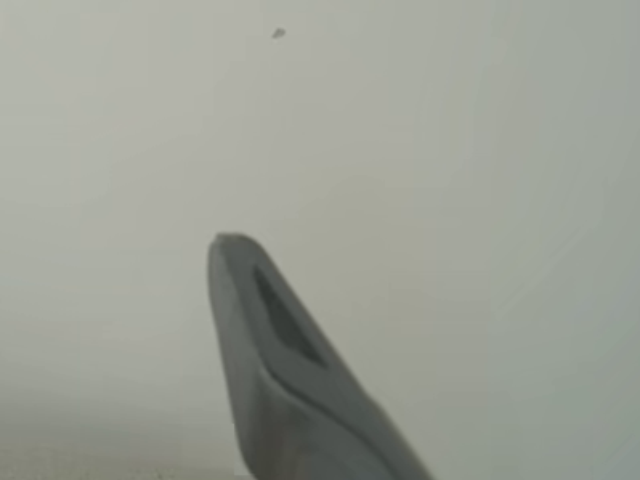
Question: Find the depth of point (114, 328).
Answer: around 47.0 cm

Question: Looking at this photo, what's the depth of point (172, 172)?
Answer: around 43.5 cm

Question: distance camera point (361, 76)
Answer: around 43.9 cm

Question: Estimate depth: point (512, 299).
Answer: around 52.6 cm

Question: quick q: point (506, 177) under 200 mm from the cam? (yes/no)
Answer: no

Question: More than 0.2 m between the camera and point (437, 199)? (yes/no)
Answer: yes

